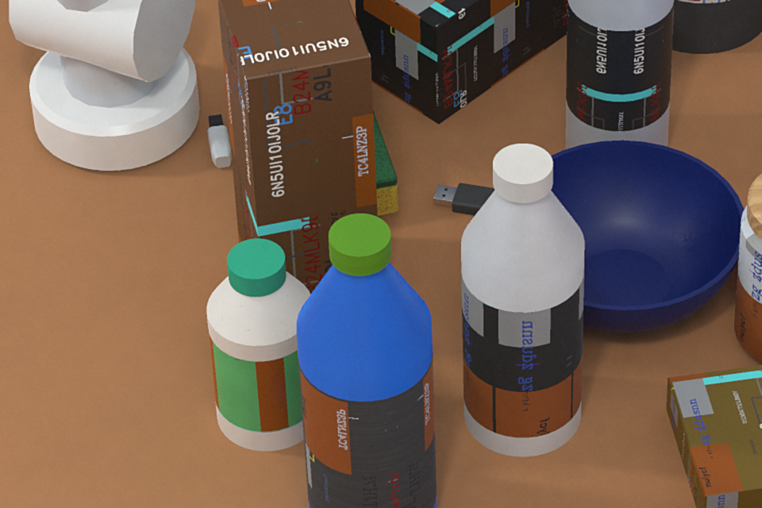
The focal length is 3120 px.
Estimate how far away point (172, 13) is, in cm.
179.5
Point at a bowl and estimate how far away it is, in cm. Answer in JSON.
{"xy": [648, 231], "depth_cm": 177.0}
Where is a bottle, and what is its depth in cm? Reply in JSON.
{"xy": [367, 378], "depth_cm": 151.7}
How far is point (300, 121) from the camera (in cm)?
162.2
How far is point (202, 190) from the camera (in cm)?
181.8
